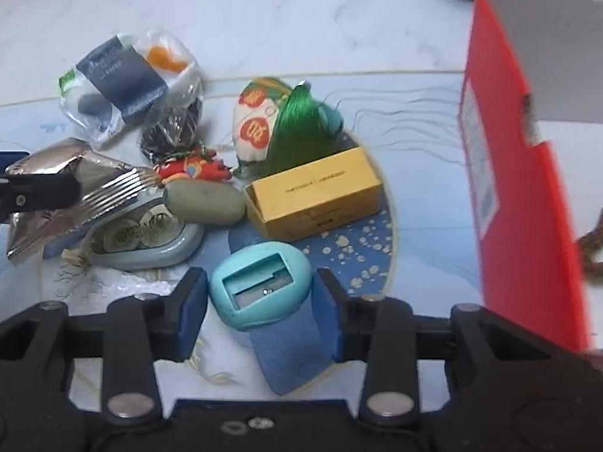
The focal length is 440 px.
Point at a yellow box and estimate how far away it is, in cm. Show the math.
Position in the image: (329, 192)
Edges: (303, 165), (325, 230)
Apparent size = sqrt((325 - 303)**2 + (230 - 165)**2) = 69 px
True size ~ 4.2 cm
Depth = focal length * true size / apparent size = 440 * 4.2 / 69 = 26.8 cm
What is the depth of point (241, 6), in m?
0.451
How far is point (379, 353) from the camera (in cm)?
7.4
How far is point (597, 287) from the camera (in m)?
0.205
